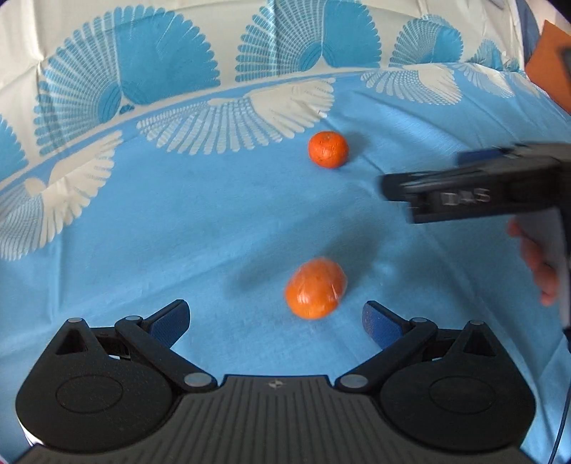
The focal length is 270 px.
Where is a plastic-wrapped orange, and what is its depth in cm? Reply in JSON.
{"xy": [314, 290], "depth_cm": 14.9}
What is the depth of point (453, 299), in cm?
16.1
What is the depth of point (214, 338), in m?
0.16
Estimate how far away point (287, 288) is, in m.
0.16
